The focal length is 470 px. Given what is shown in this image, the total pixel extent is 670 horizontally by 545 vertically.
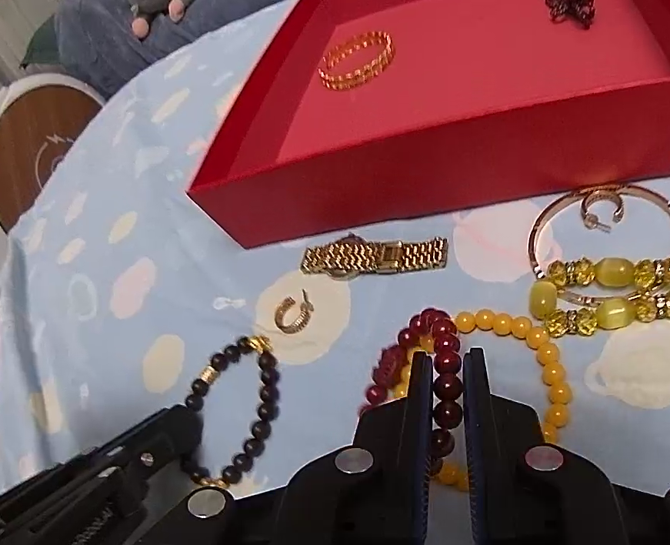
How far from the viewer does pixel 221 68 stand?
46.2 cm

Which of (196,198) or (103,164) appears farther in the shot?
(103,164)

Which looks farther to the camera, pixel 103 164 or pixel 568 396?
pixel 103 164

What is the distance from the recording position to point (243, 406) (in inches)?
7.97

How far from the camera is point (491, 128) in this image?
0.158m

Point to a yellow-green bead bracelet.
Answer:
(655, 283)

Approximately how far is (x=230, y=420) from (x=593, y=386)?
14.8 cm

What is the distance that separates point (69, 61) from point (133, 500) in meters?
1.365

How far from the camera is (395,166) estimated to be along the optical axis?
18.5 centimetres

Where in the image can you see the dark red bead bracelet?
[439, 341]

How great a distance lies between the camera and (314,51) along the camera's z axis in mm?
344

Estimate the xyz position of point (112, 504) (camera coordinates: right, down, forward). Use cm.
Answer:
(-7.6, 7.3, 13.0)

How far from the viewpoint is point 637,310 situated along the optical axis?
134 mm

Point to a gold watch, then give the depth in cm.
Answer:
(378, 256), 20.4 cm

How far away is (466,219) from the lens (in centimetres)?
19.7

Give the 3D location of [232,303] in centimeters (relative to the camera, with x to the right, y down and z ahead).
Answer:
(-5.3, 1.6, 24.2)

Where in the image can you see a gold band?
(358, 60)

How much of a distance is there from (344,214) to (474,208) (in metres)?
0.059

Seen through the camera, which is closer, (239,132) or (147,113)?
(239,132)

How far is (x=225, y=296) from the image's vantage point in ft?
0.814

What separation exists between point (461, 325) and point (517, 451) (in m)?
0.095

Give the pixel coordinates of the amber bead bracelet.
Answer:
(551, 360)

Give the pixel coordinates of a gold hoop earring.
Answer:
(293, 310)
